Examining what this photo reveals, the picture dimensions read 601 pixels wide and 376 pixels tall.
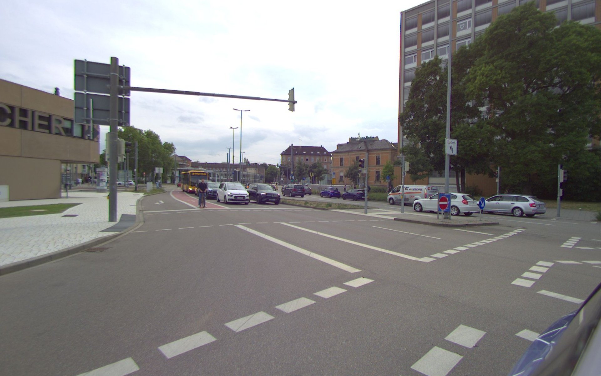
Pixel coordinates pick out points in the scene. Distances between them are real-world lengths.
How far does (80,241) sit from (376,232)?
8.27 m

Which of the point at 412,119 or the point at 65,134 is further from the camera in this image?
the point at 412,119

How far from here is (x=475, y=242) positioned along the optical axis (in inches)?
348

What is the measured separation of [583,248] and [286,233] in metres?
8.09

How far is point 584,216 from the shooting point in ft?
67.1

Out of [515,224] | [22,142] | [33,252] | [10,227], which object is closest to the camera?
[33,252]

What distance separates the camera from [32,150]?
21597 mm

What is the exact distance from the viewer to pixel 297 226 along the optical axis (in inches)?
432

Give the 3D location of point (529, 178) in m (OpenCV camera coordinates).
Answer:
(25.15, -0.59, 33.53)

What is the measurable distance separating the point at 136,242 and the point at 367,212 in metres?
13.0

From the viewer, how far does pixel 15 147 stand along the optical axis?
67.4 ft

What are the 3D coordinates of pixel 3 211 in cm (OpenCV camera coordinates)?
(-1412, 126, 1499)

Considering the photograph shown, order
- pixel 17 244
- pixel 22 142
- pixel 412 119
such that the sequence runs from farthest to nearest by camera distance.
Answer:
pixel 412 119 > pixel 22 142 > pixel 17 244

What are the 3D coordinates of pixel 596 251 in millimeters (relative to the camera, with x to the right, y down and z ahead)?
(7815, 1677, 8107)

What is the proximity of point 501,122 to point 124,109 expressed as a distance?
36242mm

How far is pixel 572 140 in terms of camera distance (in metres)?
27.6

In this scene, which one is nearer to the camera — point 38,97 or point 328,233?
point 328,233

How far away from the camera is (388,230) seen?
10.7m

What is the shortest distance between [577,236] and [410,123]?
2835cm

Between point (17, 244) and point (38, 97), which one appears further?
point (38, 97)

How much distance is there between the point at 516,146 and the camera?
29068mm

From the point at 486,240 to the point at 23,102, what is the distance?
90.6ft

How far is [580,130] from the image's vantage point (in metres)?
28.1
